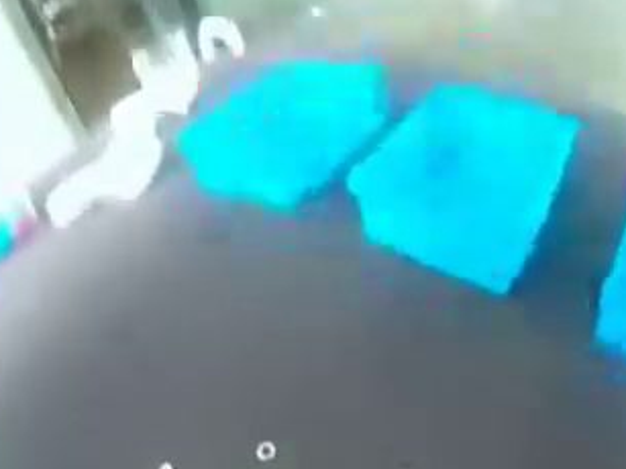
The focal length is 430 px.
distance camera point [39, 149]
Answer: 138.2cm.
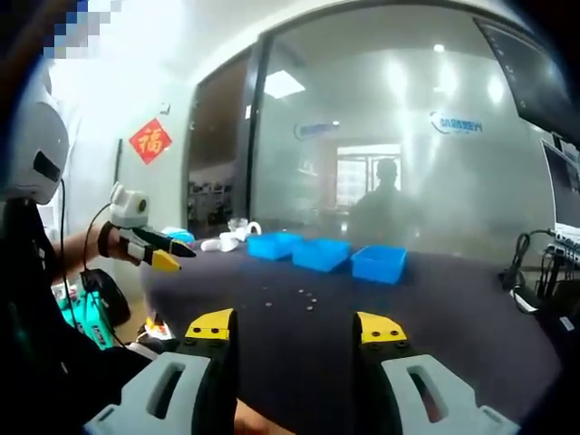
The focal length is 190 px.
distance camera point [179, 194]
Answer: 155.1cm.
